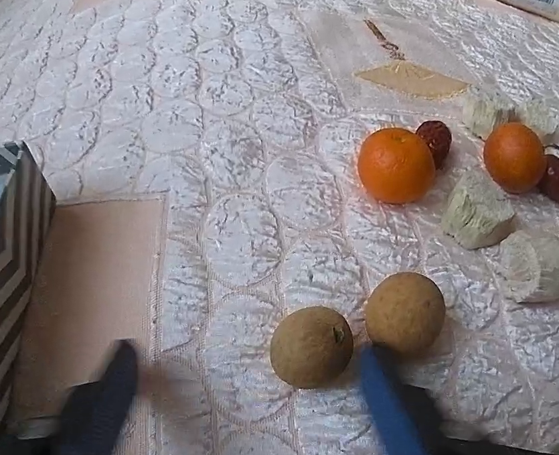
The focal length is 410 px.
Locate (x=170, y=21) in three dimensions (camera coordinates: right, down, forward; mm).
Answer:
(-78, -155, 273)

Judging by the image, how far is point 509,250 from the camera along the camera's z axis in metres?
0.144

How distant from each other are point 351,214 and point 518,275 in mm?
72

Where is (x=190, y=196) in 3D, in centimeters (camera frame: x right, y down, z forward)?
(-3.7, -1.3, 16.8)

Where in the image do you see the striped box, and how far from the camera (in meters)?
(0, 282), 0.115 meters

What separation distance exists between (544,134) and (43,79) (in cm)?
31.2

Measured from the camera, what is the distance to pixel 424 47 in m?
0.263

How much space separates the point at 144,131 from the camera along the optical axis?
19.3 centimetres

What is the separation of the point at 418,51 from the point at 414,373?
220mm

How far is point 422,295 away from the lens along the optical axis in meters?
0.119

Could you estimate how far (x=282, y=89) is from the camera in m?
0.219

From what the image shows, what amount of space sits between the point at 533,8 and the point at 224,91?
0.363 meters

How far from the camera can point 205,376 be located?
0.404ft

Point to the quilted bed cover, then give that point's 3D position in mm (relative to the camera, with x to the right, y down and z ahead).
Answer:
(242,93), at (-19, -72, 214)

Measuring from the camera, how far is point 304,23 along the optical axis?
27.3cm

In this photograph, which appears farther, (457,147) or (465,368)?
(457,147)

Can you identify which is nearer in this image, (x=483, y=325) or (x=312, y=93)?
(x=483, y=325)

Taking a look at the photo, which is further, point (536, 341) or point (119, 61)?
point (119, 61)

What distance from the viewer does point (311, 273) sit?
0.148 metres
